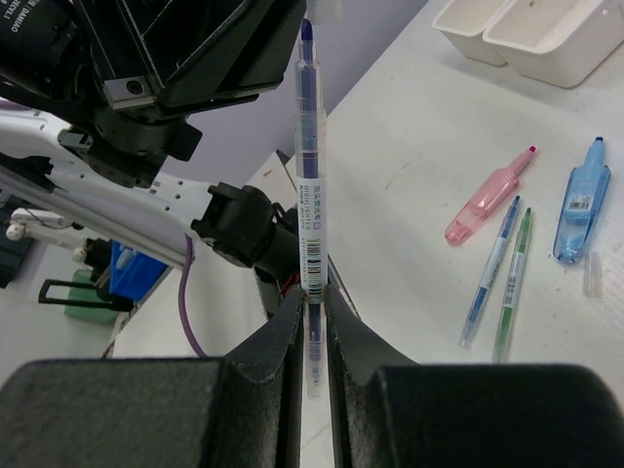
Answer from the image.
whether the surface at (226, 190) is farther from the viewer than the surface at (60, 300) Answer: no
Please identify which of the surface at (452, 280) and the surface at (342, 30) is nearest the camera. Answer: surface at (452, 280)
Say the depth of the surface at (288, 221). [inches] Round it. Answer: 22
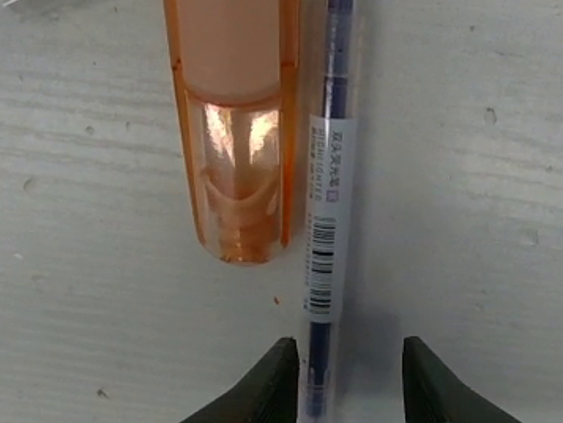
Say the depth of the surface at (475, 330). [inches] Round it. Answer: 6
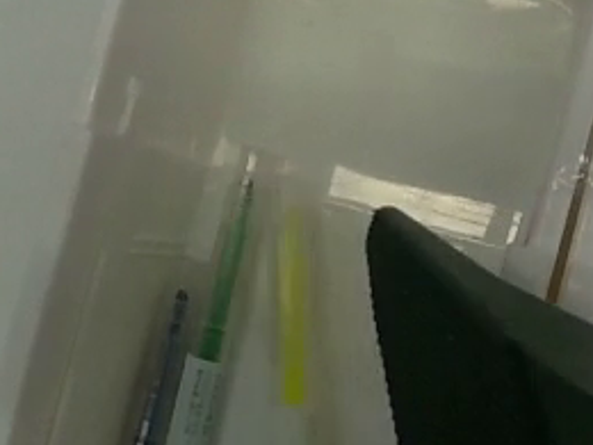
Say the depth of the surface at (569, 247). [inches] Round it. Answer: 6
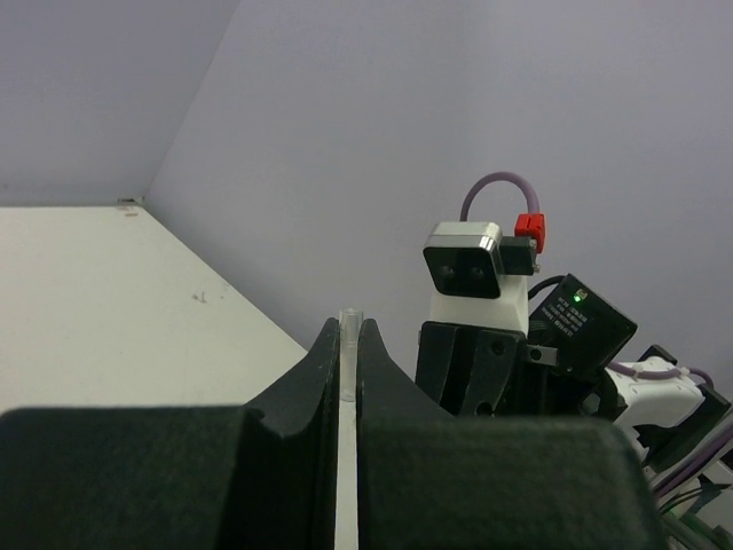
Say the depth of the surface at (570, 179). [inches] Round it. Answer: 26
